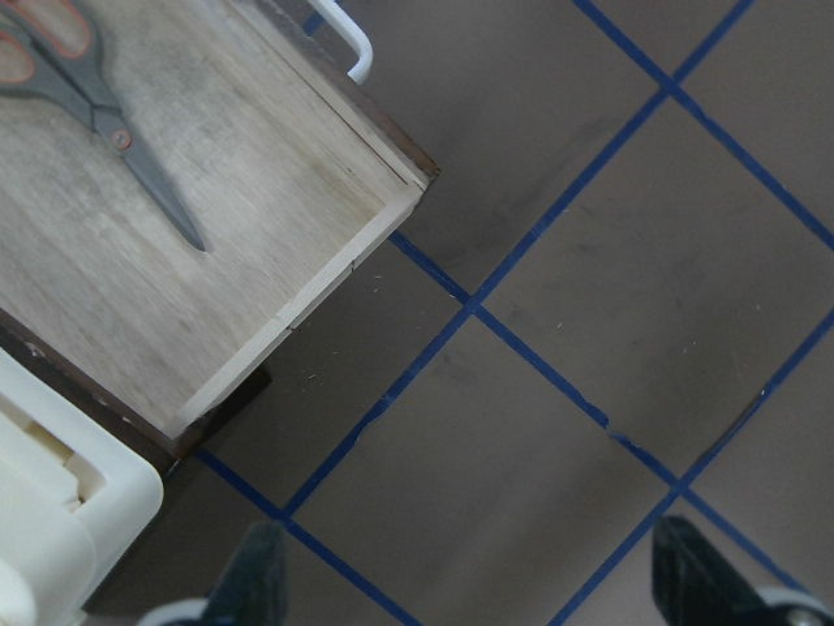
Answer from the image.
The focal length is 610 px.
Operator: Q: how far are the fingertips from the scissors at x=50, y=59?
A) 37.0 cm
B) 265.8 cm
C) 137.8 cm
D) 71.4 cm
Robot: A
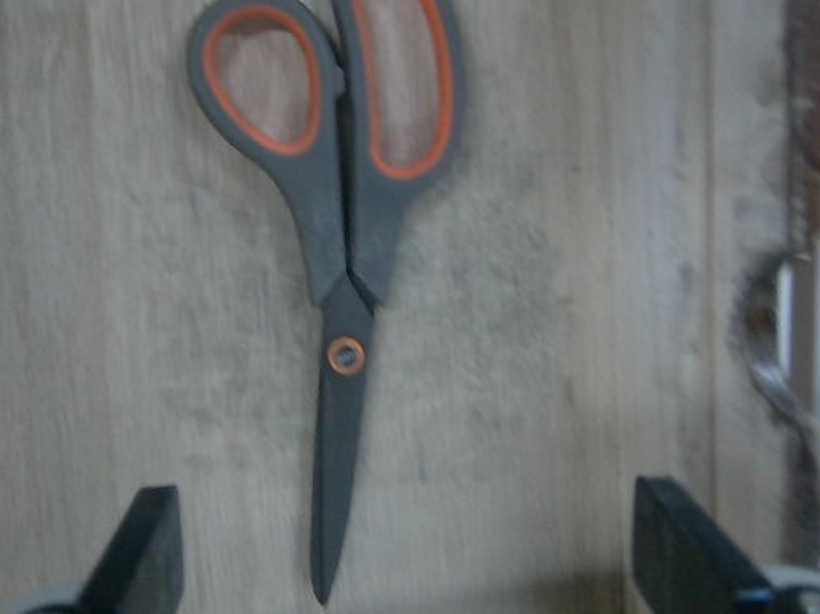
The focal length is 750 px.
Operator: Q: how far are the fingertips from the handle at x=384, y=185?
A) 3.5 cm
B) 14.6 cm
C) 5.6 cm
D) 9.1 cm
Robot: D
